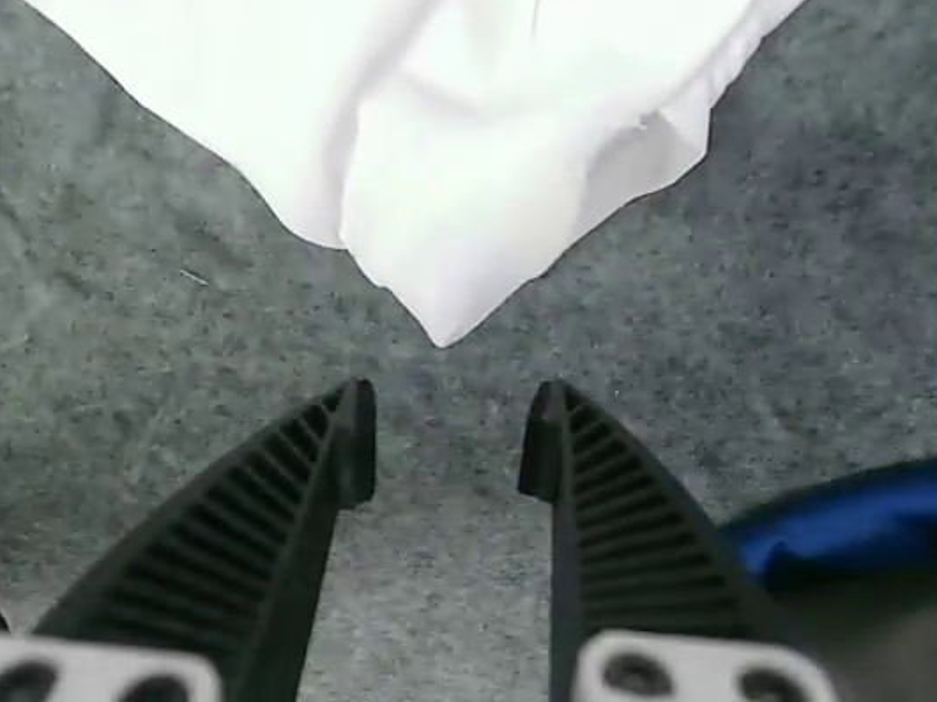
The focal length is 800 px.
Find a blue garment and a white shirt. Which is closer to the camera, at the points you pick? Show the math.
Blue garment: at (861, 518), depth ~ 20.3 cm
White shirt: at (439, 66), depth ~ 16.9 cm
Comparison: 16.9 < 20.3
Closer: white shirt
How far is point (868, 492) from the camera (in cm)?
20.5
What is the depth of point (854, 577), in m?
0.201
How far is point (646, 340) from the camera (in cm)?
19.6
